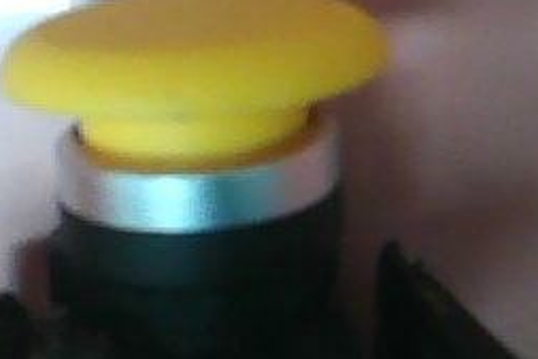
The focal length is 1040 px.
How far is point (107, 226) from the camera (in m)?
0.100
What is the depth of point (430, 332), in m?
0.100
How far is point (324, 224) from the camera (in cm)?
10.4
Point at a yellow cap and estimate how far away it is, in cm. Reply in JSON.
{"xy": [179, 75], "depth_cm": 9.4}
